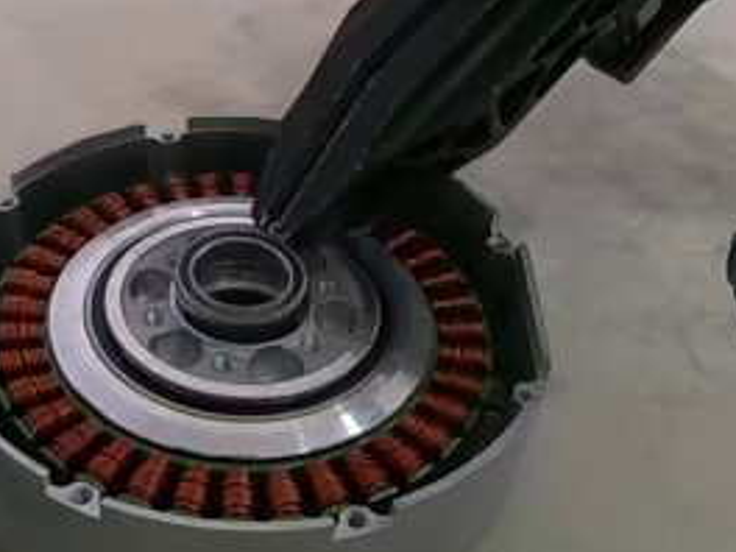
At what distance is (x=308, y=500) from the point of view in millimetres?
149

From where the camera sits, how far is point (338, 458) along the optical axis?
0.501 feet

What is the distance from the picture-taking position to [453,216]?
188 mm

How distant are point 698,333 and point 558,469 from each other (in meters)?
0.049

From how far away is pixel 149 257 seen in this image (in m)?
0.170

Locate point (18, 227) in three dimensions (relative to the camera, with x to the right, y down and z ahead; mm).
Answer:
(-57, -8, 176)

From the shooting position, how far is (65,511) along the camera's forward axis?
13.9cm

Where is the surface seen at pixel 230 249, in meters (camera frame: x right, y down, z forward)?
(-0.022, -0.004, 0.172)

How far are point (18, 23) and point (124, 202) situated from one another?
0.364 feet

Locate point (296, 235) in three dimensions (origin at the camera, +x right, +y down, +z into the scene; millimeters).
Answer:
(-11, -6, 174)

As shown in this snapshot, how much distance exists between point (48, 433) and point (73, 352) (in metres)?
0.013

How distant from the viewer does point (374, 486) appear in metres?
0.150

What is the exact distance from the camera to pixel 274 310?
0.541 feet

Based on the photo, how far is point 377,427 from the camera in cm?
15.7

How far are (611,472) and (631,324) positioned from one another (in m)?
0.039

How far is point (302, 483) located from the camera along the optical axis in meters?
0.150

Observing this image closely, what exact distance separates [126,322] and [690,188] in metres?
0.145

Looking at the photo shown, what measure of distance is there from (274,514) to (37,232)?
0.219 feet
